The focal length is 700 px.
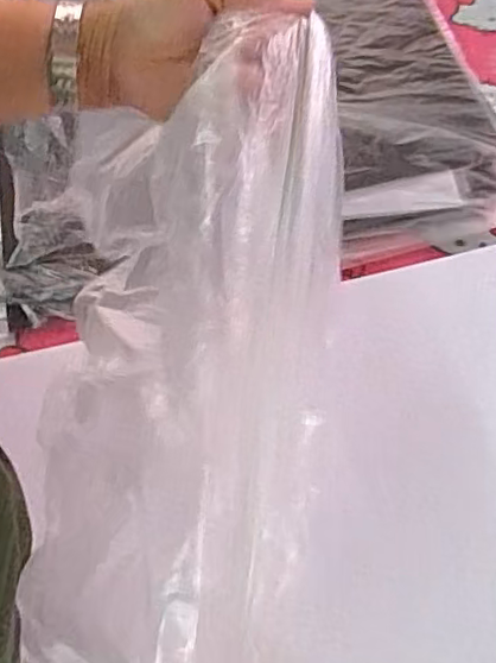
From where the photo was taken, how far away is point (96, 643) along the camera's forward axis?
0.328 m

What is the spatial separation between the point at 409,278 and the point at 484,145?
16.4 cm

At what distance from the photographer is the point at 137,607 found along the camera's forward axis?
0.319m

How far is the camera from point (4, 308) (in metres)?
0.647

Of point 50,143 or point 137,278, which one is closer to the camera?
point 137,278

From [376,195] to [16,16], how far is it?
39.5 centimetres

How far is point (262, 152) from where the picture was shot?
31.6 centimetres

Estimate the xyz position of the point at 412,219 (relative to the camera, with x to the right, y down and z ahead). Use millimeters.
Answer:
(154, -109, 661)

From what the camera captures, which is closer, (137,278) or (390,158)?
(137,278)

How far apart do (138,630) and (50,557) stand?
0.072 meters

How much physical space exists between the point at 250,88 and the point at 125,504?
19.6 cm

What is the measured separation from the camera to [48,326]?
2.091 feet

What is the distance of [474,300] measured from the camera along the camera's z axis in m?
0.609

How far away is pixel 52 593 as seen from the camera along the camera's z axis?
35.8 centimetres

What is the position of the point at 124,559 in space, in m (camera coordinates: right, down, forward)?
(-0.054, 0.093, 0.328)

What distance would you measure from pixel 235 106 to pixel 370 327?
326 millimetres

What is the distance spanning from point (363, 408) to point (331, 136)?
0.948ft

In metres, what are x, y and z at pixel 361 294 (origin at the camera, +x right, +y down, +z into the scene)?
(0.096, -0.037, 0.616)

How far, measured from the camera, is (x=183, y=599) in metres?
0.310

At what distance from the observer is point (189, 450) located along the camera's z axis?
0.314m
